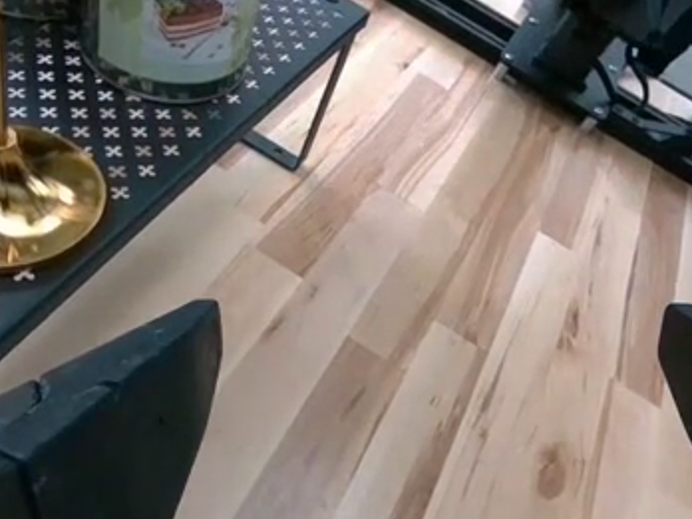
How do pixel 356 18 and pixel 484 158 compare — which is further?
pixel 484 158

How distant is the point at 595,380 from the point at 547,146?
26.5cm

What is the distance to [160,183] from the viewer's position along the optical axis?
0.856ft

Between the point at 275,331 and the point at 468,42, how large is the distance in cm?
44.5

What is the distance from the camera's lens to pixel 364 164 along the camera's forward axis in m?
0.519

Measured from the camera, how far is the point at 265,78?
1.057 ft

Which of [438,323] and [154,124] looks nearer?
[154,124]

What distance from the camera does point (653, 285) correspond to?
547 millimetres

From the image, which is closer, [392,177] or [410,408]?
[410,408]

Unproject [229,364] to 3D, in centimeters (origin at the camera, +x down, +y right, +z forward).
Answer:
(6.0, -6.6, 37.7)

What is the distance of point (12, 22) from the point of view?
0.952 ft

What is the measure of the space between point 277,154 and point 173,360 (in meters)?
0.412

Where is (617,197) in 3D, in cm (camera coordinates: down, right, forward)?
(-6.0, 26.7, 61.4)

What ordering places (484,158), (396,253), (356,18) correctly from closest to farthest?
(356,18) < (396,253) < (484,158)

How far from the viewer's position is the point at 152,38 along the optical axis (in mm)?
264

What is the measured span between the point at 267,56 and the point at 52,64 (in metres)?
0.102

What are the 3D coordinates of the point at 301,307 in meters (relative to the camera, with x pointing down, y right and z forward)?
(0.030, -0.028, 0.417)

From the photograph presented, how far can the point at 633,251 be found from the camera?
56.9cm

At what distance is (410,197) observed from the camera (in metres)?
0.512

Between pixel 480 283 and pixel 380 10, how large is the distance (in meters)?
0.352

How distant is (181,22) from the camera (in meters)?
0.260

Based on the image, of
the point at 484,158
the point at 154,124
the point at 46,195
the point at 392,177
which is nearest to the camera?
the point at 46,195

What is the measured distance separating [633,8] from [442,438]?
30.8cm
